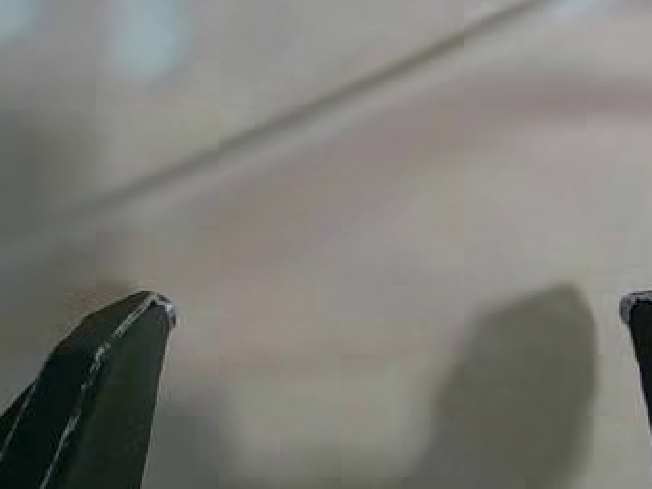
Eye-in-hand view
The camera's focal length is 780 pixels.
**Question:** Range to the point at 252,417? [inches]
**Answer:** roughly 5.2in

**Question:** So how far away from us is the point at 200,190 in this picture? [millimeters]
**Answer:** roughly 142mm

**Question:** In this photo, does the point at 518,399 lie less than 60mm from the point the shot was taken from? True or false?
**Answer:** false

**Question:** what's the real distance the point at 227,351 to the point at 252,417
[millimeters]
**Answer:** roughly 12mm

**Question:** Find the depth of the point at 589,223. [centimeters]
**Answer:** roughly 13.5cm

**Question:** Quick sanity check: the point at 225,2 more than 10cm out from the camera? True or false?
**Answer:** true

